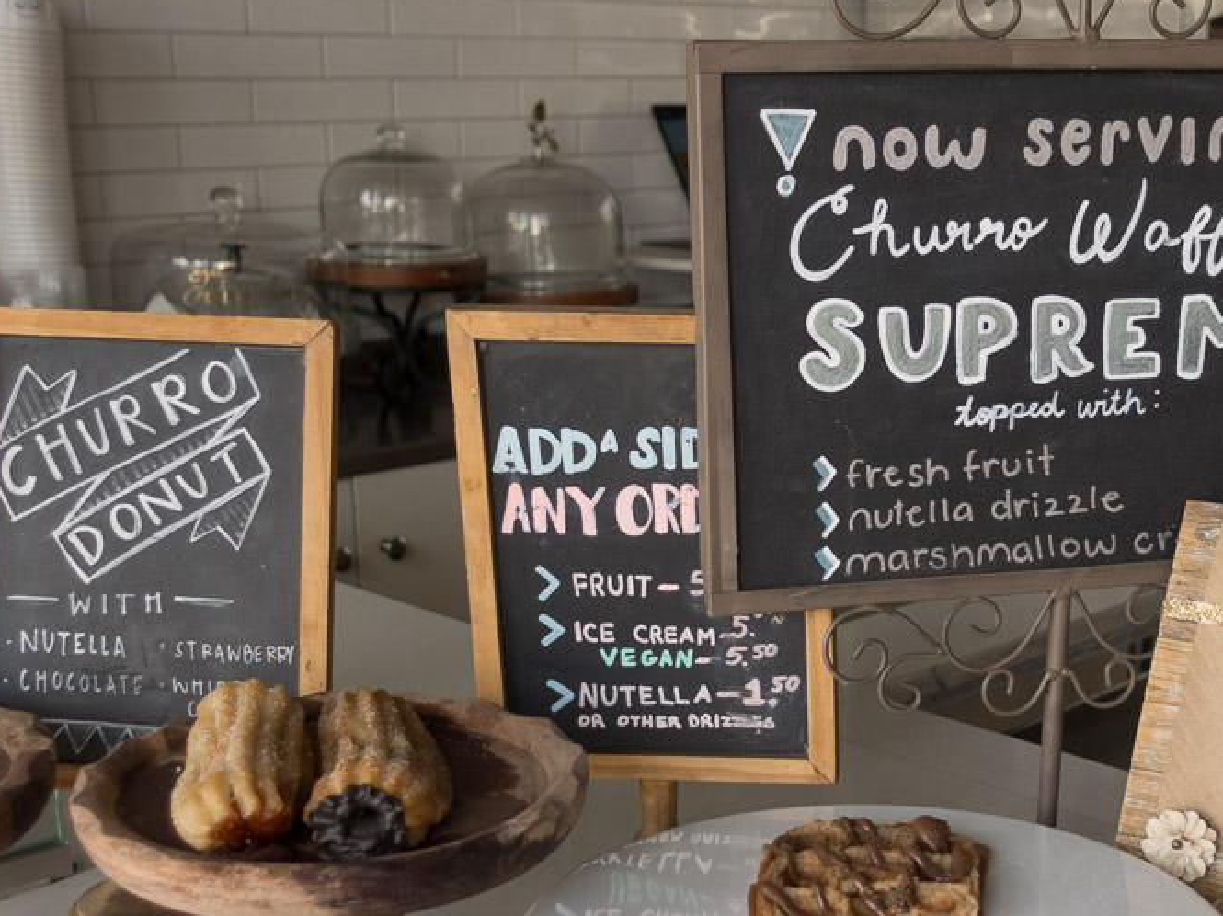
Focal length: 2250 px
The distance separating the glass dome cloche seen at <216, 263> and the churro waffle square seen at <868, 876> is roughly 1.56 meters.
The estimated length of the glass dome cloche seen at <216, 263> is 0.22 meters.
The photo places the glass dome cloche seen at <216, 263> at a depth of 2.32 meters.
